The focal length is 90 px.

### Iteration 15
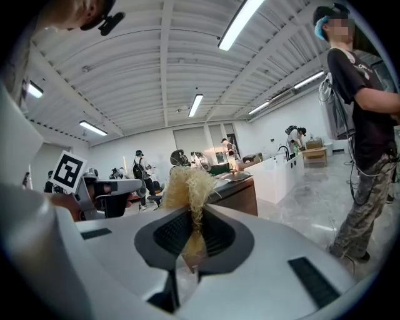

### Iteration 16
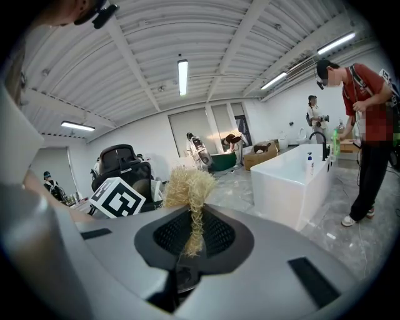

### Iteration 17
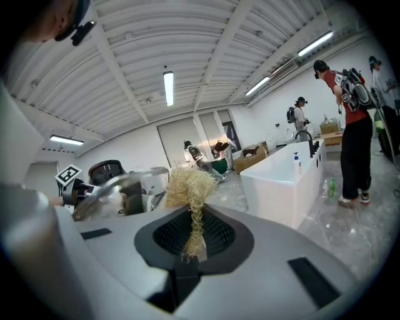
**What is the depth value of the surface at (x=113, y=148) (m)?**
2.90 m

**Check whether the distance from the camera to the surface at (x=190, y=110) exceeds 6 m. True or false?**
False

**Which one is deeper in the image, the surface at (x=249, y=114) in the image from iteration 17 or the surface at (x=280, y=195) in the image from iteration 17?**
The surface at (x=249, y=114) in the image from iteration 17

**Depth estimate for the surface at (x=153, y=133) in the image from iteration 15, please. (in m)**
3.85 m

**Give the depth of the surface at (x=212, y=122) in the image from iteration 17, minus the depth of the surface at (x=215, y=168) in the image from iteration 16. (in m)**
0.90 m

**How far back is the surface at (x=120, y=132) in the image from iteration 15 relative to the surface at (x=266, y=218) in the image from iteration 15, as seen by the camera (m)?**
1.96 m

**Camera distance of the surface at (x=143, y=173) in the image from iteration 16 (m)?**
0.78 m

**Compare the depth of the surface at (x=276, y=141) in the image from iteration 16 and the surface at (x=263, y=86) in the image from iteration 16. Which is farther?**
The surface at (x=276, y=141) in the image from iteration 16

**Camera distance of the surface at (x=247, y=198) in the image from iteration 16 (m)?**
1.38 m

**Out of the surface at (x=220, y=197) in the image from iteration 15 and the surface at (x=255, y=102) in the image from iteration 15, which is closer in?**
The surface at (x=220, y=197) in the image from iteration 15

